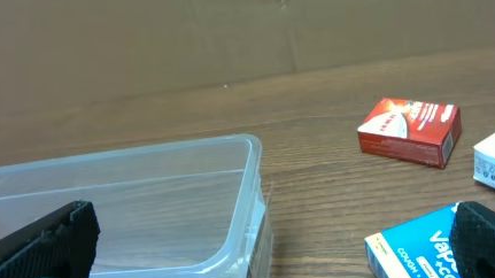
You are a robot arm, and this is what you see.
Is the tool tip left of the container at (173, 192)? True or false? Answer: false
Say the depth of the container. In millimetres, please. Answer: approximately 348 mm
